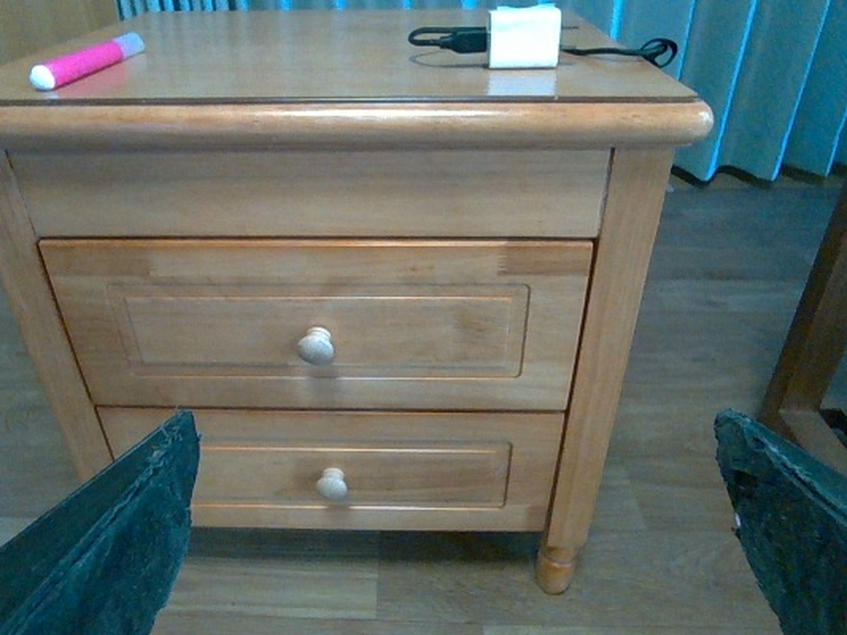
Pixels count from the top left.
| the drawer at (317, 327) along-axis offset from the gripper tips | 29.6 cm. |
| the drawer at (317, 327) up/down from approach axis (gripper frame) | 18.0 cm down. |
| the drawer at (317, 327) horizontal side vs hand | Left. |
